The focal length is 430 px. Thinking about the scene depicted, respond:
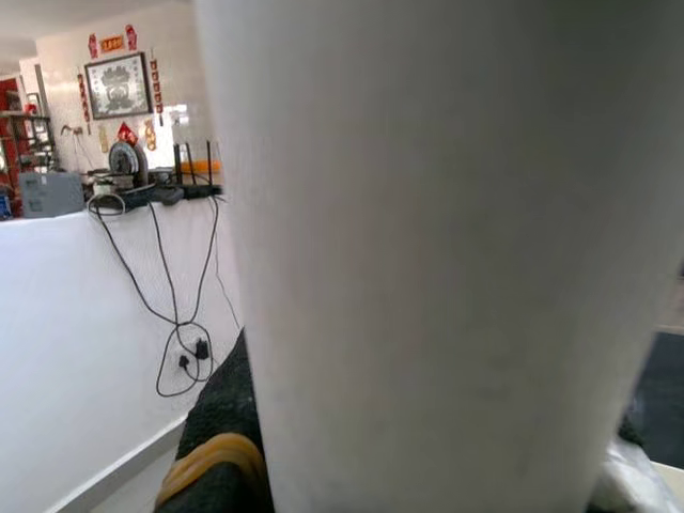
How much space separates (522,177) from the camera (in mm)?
43

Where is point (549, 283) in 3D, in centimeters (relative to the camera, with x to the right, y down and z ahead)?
(2.2, 0.4, 4.5)

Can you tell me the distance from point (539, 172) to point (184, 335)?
1.50 m

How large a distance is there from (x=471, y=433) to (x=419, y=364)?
1.1 centimetres

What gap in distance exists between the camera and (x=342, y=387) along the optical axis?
0.176 feet

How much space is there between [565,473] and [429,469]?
0.02 meters

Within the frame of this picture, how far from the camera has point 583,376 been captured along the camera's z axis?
0.05 metres

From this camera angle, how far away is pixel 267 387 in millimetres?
62

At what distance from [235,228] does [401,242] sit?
23 millimetres

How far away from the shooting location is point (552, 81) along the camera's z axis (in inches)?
1.61

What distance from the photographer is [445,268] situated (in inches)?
1.80

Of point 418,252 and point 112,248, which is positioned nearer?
point 418,252

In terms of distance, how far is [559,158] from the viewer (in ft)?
0.14

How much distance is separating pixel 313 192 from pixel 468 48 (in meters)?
0.02

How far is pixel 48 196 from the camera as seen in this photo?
3.355ft

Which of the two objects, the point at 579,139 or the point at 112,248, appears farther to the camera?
the point at 112,248

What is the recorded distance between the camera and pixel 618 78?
4.1 centimetres

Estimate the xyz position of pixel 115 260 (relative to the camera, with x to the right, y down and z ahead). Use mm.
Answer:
(-627, 27, 1179)

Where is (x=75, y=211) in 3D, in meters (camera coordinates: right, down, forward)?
(-0.686, -0.100, 1.093)
